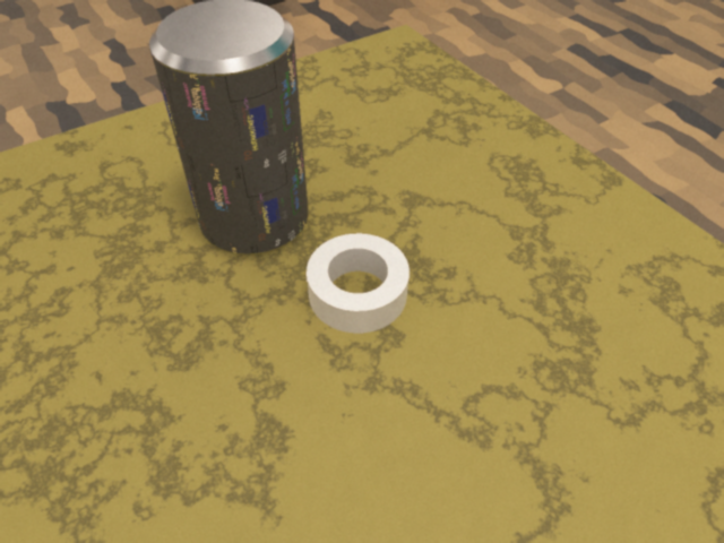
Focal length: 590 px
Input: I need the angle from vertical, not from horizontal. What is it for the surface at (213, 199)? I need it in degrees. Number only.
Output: 0
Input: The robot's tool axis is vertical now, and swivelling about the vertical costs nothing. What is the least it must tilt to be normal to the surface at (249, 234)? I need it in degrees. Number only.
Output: 90
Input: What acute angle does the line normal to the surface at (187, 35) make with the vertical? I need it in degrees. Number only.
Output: 0
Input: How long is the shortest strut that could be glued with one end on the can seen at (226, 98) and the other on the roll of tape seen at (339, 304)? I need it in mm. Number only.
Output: 25
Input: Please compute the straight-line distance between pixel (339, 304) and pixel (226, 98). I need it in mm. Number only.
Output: 111
